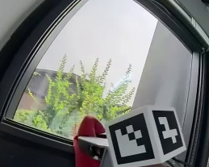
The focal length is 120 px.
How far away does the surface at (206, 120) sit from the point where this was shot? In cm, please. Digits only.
43.5

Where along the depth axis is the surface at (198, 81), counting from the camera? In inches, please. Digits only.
22.5

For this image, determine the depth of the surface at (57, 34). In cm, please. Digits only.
42.7

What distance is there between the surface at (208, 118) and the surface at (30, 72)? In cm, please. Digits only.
71.1

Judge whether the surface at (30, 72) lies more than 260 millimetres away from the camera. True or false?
true

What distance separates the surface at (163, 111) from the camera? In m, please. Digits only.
0.132

